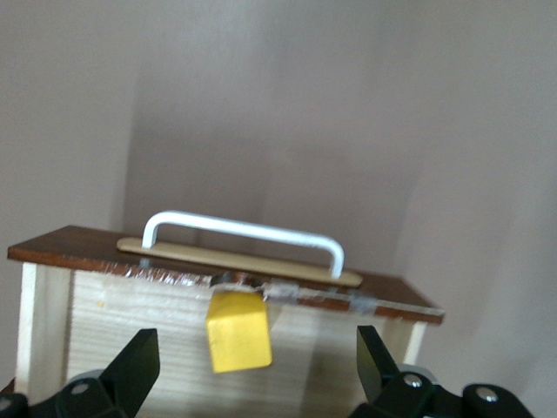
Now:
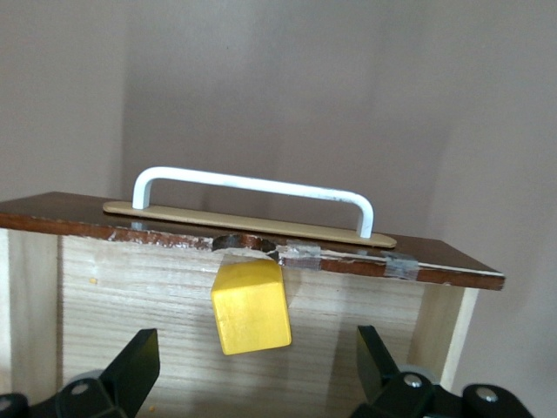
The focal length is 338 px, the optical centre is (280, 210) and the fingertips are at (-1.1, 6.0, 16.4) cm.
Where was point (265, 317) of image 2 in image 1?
[251, 342]
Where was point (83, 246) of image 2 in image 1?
[93, 274]
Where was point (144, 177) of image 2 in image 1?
[153, 221]
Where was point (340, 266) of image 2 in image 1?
[313, 303]
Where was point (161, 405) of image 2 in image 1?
[154, 415]
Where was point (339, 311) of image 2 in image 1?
[313, 335]
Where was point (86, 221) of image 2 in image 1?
[106, 260]
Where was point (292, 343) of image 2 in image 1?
[272, 363]
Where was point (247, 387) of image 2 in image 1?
[231, 400]
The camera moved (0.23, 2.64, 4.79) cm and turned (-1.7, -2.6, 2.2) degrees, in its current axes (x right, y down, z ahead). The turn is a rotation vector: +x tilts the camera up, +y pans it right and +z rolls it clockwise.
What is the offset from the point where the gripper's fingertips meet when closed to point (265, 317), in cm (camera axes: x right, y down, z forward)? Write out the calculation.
Match in image 1: (251, 342)
Lens distortion: small
Corrected for the turn = (251, 342) rotated by (1.7, 2.6, -2.2) degrees = (271, 331)
Parallax in y = 331 - 317 = 14 px
Pixels from centre = 331 - 210 = 121 px
Depth = (focal length * move down - pixels from centre * move ahead) / parallax = (338 * 2.64 - 121 * 4.79) / 14 = (892.32 - 579.59) / 14 = 312.73 / 14 = 22.3 cm
Right of the camera = (x - centre x) * depth / focal length = (265 - 280) * 22.3 / 338 = -1.0 cm
Down from the camera = (y - centre y) * depth / focal length = (317 - 210) * 22.3 / 338 = 7.1 cm
From the fingertips = (right, down, depth) - fingertips = (-1.0, 7.1, 22.3) - (-1.1, 6.0, 16.4) = (0.1, 1.1, 5.9) cm
If I closed now, would that point be between the fingertips? no
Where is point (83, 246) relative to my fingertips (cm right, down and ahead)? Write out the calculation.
Match in image 1: (93, 274)
Lens distortion: small
Corrected for the turn = (93, 274) rotated by (1.7, 2.6, -2.2) degrees = (116, 269)
Parallax in x = 116 - 83 = 33 px
Pixels from centre = 116 - 280 = -164 px
Depth = (focal length * move right - pixels from centre * move ahead) / parallax = (338 * 0.23 - (-164) * 4.79) / 33 = (77.74 - (-785.56)) / 33 = 863.3 / 33 = 26.2 cm
Right of the camera ~ -15.5 cm
Down from the camera ~ 2.9 cm
From the fingertips = (right, down, depth) - fingertips = (-15.5, 2.9, 26.2) - (-1.1, 6.0, 16.4) = (-14.4, -3.1, 9.8) cm
If I closed now, would that point be between the fingertips? no
